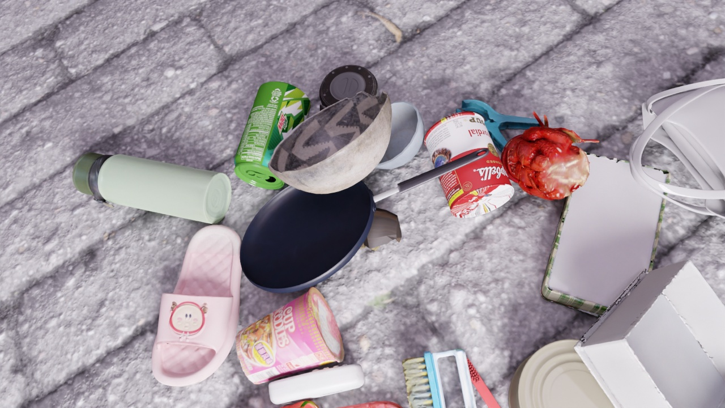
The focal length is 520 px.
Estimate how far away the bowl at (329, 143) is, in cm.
68.4
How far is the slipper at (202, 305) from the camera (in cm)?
69.5
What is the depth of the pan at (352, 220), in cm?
67.9
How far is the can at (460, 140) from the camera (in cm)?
70.1
